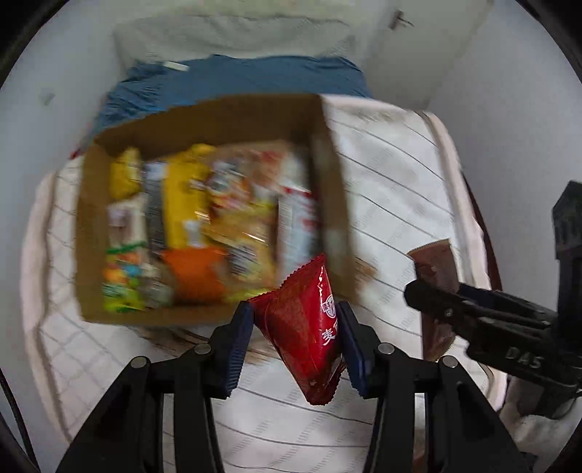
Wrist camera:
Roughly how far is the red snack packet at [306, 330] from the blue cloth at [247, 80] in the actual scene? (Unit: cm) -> Close to 120.1 cm.
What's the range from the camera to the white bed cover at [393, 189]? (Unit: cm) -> Roughly 33.1 cm from the viewpoint.
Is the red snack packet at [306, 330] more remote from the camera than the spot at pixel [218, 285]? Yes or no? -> no
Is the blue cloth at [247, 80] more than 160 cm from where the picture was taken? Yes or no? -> no
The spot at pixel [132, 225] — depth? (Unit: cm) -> 24.9 cm.
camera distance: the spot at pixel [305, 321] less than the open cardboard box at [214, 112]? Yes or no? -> yes
